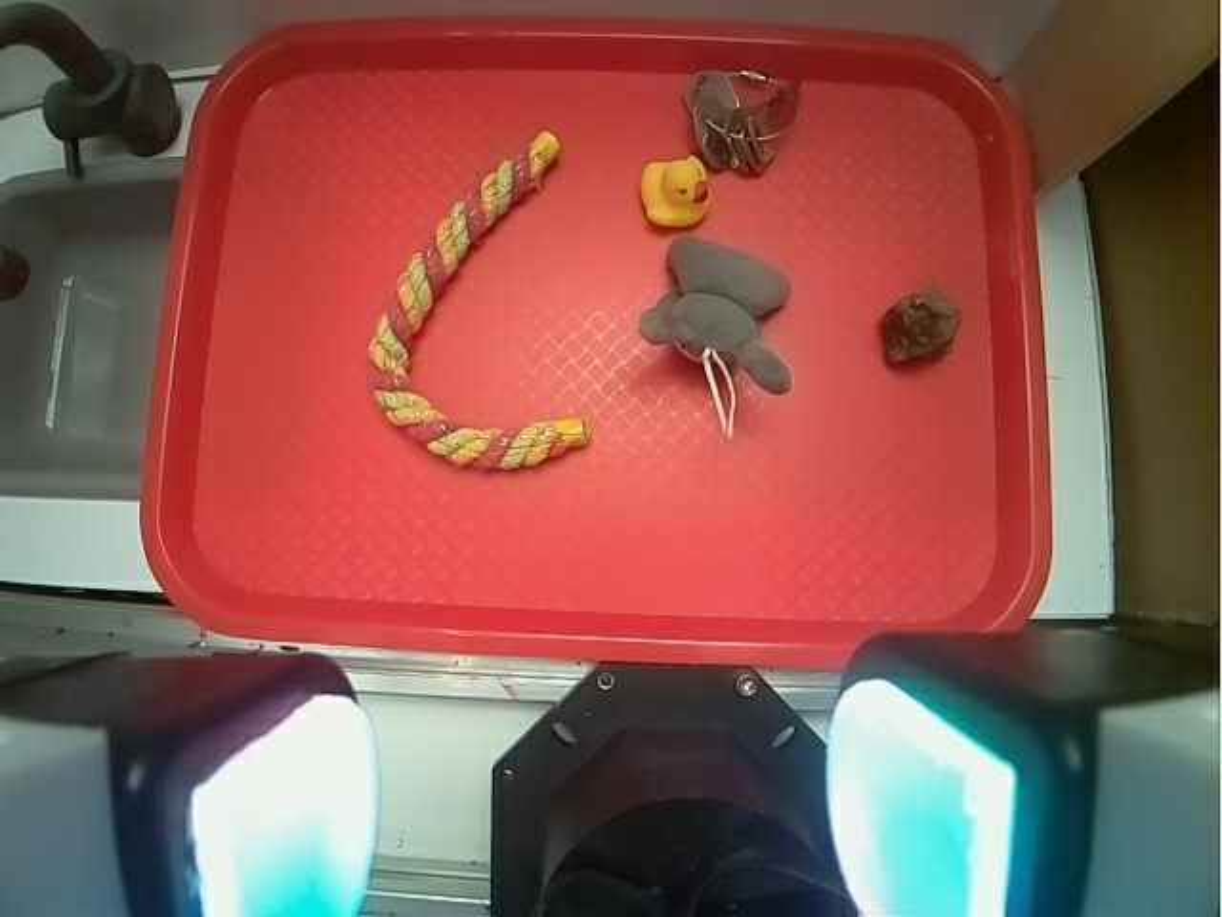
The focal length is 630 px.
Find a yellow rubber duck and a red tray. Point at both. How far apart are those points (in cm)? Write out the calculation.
Yellow rubber duck: pixel (673, 190), depth ≈ 28.3 cm
Red tray: pixel (575, 572), depth ≈ 28.0 cm
Gap across the image ≈ 17.8 cm
Depth gap = 28.3 − 28.0 = 0.3 cm
Total distance = √(gap across the image² + depth gap²) = √(17.8² + 0.3²) = 17.8 cm
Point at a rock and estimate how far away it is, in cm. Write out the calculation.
Position in the image: (921, 323)
Edge pixels: (880, 334), (961, 319)
Apparent size = √((961 − 880)² + (334 − 319)²) = 82 px
Physical size ≈ 3.3 cm
Distance from the camera = focal length × physical size ÷ apparent size = 630 × 3.3 ÷ 82 = 25.4 cm
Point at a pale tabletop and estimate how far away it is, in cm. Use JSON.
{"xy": [1091, 383], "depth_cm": 29.1}
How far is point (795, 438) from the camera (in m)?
0.284
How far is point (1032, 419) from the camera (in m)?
0.271
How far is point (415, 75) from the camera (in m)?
0.308
